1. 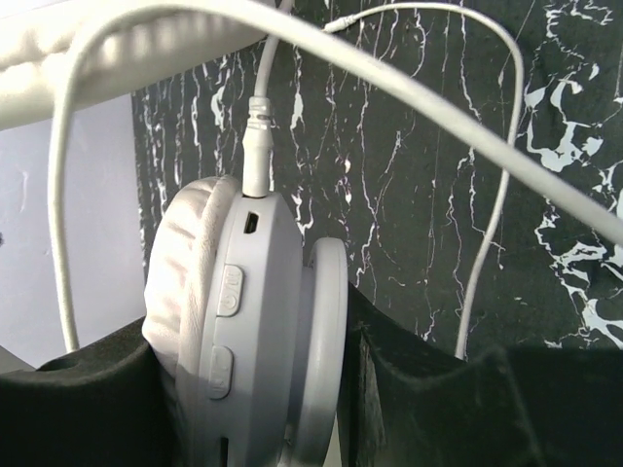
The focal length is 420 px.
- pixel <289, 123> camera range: 0.338 metres
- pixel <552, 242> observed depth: 0.204 metres
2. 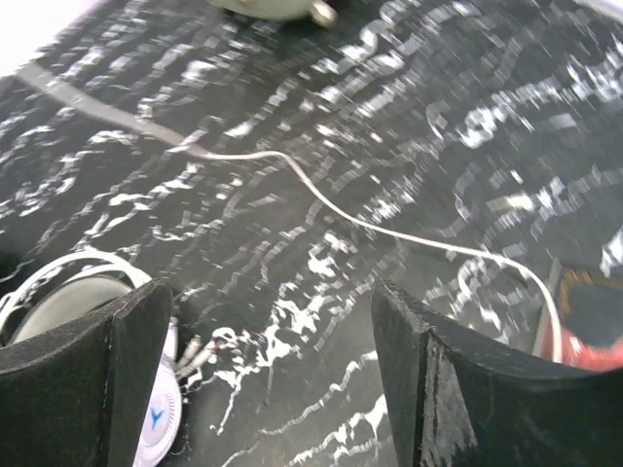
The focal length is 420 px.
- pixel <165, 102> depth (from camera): 0.526 metres
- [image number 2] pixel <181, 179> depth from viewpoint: 0.473 metres
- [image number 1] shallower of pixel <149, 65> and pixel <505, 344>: pixel <149, 65>
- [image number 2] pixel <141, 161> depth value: 0.496 metres
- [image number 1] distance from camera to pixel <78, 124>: 0.612 metres
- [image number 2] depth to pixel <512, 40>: 0.449 metres
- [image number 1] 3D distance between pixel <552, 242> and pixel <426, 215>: 0.070 metres
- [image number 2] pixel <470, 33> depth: 0.465 metres
